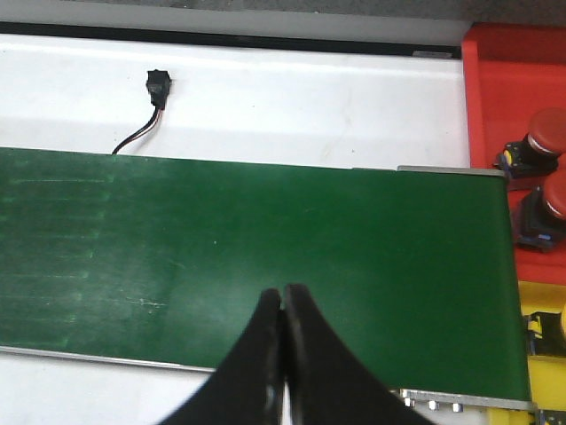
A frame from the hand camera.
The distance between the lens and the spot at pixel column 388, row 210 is 31 cm.
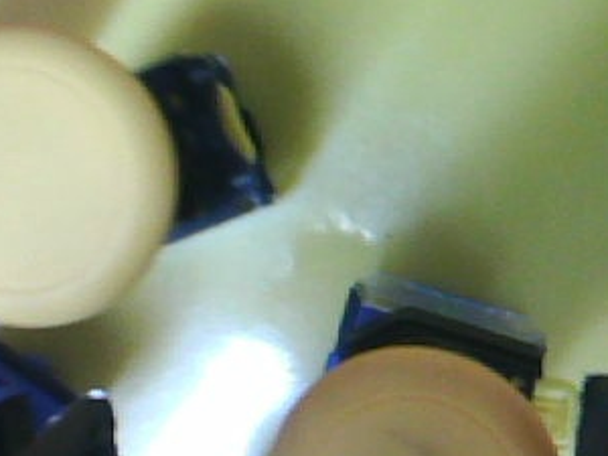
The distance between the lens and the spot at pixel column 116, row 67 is 13 cm.
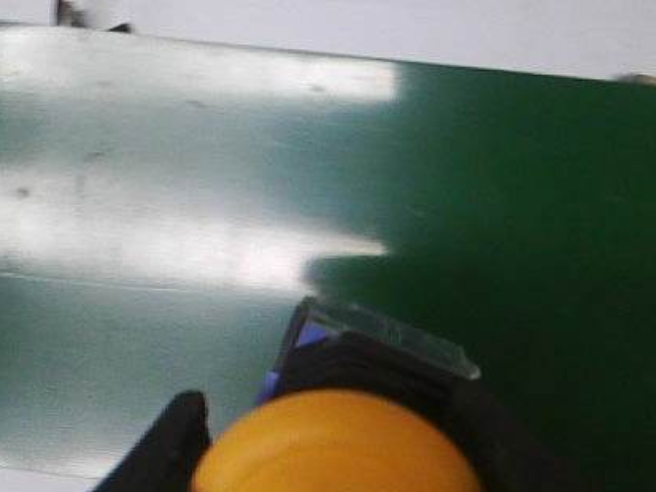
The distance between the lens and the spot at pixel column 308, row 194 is 26 cm.
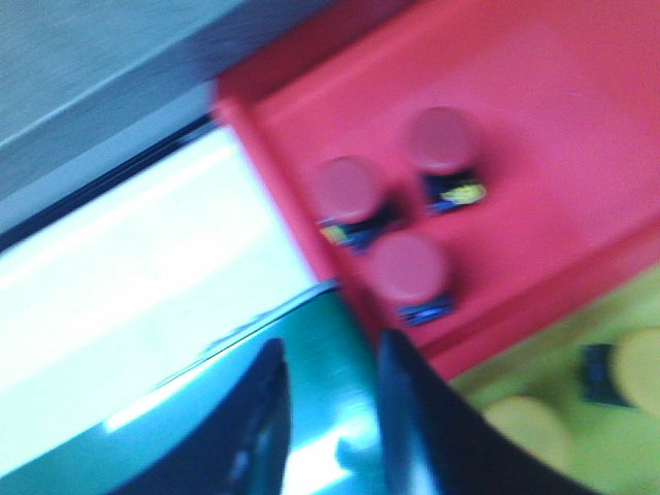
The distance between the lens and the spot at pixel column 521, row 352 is 29 cm.
